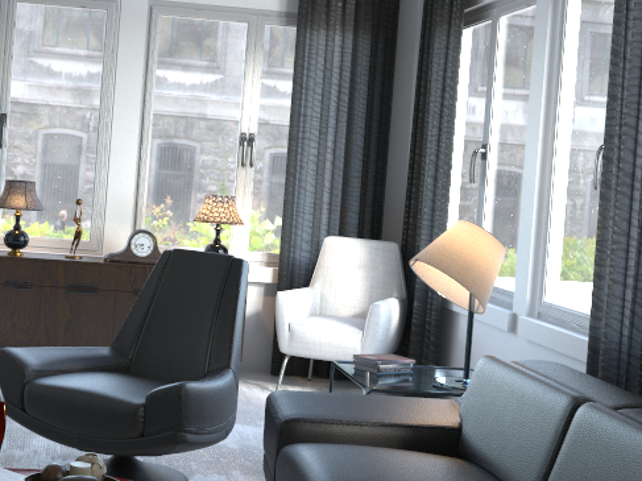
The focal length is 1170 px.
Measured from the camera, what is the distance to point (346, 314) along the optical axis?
21.5 feet

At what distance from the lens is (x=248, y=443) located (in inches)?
195

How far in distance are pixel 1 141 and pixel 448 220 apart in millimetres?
2508

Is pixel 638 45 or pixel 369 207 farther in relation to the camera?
pixel 369 207

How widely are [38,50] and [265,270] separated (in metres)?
1.80

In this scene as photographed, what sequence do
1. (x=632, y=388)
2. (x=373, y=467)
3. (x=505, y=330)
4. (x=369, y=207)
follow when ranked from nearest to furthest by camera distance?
(x=373, y=467), (x=632, y=388), (x=505, y=330), (x=369, y=207)

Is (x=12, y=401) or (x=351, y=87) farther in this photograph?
(x=351, y=87)

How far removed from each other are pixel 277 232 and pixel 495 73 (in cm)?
166

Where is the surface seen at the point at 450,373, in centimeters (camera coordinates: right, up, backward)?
(50, -52, -471)

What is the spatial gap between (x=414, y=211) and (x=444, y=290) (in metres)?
2.09

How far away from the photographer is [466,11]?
6277mm

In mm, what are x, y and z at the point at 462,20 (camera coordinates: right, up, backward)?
(714, 1123, -5995)

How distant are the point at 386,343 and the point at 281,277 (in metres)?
0.83

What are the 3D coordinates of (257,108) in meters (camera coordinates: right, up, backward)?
(-0.36, 0.76, -6.70)

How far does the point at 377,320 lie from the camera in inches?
236

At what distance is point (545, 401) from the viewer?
3.22 meters

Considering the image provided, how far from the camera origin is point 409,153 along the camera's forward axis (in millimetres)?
6907

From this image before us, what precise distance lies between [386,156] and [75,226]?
6.01 ft

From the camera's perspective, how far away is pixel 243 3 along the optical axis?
21.8 feet

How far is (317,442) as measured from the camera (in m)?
3.59

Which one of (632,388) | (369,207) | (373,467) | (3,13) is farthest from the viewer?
(369,207)

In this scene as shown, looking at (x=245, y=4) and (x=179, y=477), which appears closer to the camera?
(x=179, y=477)

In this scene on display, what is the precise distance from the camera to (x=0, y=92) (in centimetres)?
640
